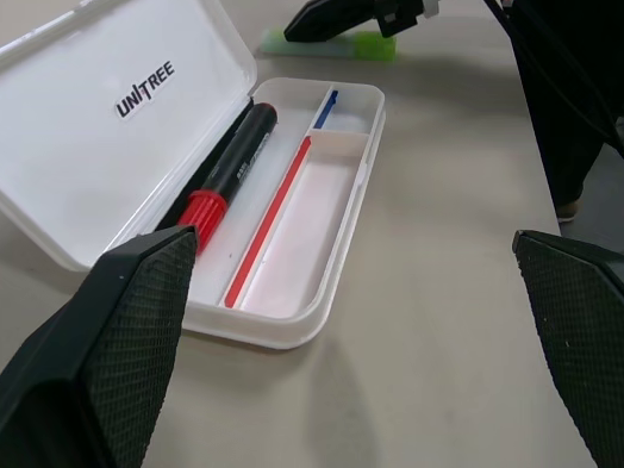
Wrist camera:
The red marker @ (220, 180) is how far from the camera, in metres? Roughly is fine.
0.24 m.
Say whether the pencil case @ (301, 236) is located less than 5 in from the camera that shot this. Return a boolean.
False
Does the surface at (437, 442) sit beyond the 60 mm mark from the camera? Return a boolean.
True
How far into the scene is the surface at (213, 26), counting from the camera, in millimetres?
282 mm.
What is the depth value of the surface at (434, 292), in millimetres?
203 mm.
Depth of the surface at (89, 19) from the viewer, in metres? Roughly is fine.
0.20 m.
